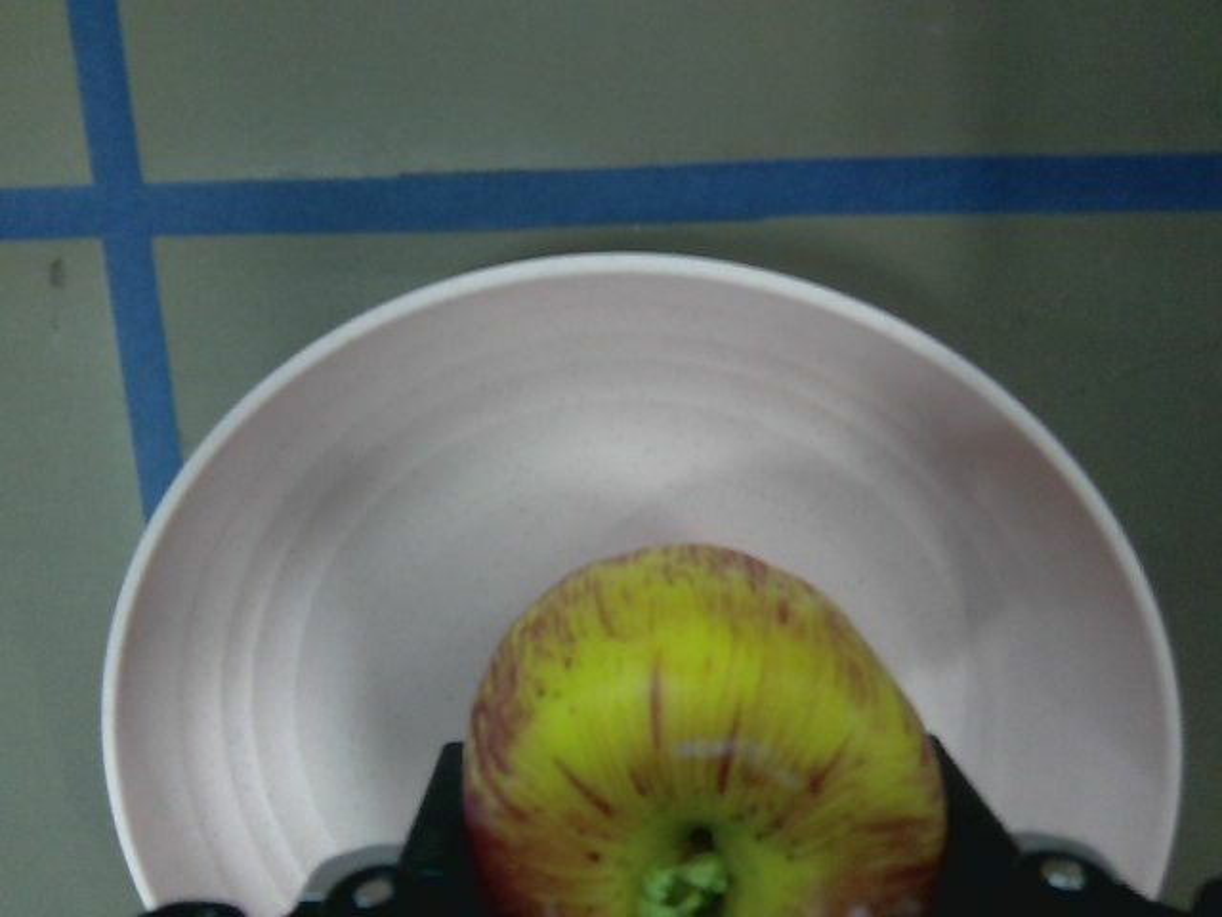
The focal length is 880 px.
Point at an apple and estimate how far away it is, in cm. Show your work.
Pixel: (694, 744)
Endpoints: (468, 730), (925, 730)
Span in the image = 925 - 468 = 457 px
Real span ~ 6.4 cm
Distance from the camera = focal length * real span / span in the image = 880 * 6.4 / 457 = 12.3 cm
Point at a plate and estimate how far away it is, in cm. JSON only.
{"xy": [524, 421], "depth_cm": 16.7}
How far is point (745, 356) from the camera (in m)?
0.154
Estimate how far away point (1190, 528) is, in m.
0.171
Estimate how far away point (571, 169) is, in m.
0.162
